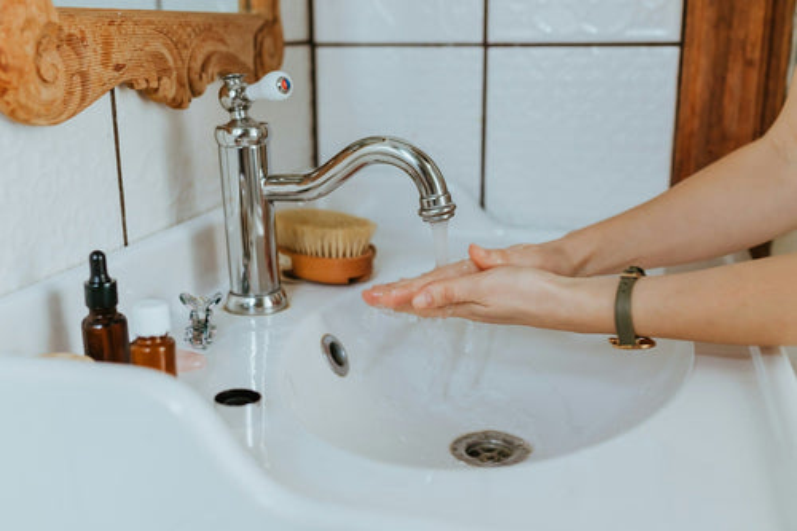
the wooden bathroom brush real width: 7.1 cm.
the amber glass dropper bottle at column 104, row 316 physical width: 2.9 cm.
the sink basin at column 466, row 383 camera range: 121.8 cm.
the bottle lid at column 99, row 284 span across: 2.4 cm.
